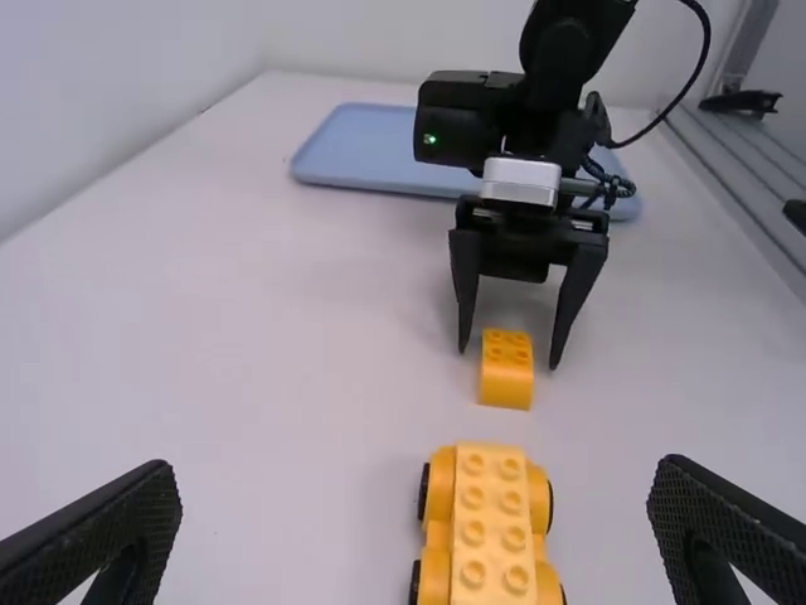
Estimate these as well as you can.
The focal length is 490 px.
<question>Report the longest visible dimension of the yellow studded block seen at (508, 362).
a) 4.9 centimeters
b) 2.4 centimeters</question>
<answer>a)</answer>
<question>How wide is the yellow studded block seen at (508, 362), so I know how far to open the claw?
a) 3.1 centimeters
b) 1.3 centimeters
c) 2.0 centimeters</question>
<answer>a)</answer>
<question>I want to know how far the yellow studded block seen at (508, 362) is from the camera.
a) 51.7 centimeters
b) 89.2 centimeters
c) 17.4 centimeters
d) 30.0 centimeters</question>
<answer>d)</answer>
